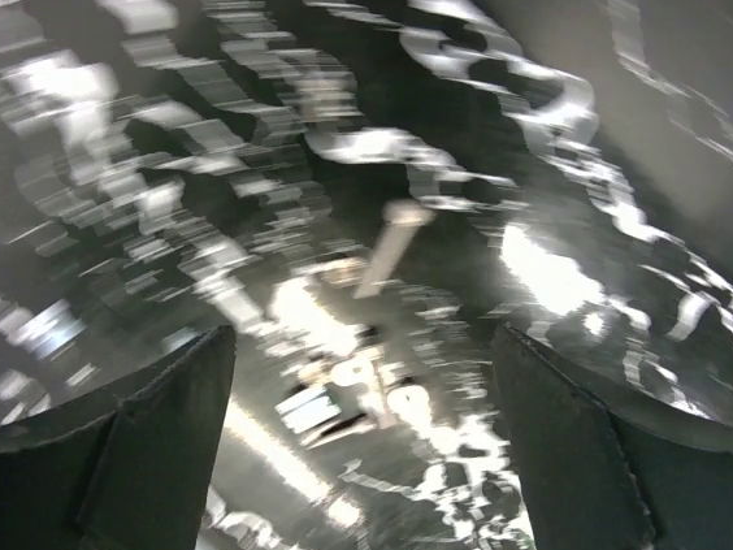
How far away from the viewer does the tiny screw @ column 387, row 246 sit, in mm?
about 234 millimetres
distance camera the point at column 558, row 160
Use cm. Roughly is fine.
about 21 centimetres
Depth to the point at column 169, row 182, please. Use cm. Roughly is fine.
about 24 centimetres
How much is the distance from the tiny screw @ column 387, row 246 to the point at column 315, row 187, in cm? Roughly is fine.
about 4 centimetres
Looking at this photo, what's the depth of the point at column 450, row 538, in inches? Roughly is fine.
about 11 inches
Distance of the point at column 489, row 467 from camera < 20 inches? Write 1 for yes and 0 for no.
1
